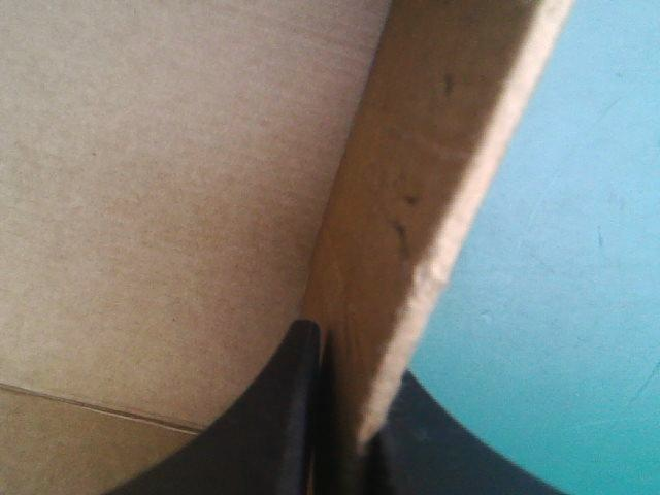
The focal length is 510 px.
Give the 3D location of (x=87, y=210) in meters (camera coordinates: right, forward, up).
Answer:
(-0.081, 0.171, 0.004)

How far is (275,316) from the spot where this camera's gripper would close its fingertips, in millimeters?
60

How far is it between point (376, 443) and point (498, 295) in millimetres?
117

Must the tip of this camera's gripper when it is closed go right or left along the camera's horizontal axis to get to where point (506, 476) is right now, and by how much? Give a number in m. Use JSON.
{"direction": "right", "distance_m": 0.021}

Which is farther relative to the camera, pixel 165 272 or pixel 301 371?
pixel 165 272

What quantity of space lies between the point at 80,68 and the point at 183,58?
0.032 meters

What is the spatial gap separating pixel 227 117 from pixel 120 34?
0.132 feet

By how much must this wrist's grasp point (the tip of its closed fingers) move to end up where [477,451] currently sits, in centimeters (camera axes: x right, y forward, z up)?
(1.9, -5.2, 0.1)

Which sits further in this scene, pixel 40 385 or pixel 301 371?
pixel 40 385

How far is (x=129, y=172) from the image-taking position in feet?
0.552

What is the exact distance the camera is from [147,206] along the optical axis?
17.1cm

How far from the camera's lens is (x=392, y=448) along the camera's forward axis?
2.78 inches

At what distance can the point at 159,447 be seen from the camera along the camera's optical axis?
0.187m

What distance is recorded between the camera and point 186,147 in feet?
0.546

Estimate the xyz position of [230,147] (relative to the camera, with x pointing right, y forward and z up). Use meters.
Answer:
(-0.032, 0.166, 0.025)

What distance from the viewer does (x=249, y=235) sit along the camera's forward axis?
17.3cm

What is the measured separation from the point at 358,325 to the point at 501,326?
10.4cm

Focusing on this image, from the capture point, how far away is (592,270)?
0.578ft

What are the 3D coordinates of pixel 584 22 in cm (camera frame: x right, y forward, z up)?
(7.8, 15.8, 6.2)

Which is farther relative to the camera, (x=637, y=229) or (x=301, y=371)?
(x=637, y=229)

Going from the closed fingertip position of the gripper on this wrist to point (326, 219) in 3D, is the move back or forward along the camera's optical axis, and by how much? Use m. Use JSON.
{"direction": "forward", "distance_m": 0.042}

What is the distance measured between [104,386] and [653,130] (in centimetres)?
20.8

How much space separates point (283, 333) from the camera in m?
0.181

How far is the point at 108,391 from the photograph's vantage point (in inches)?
7.43
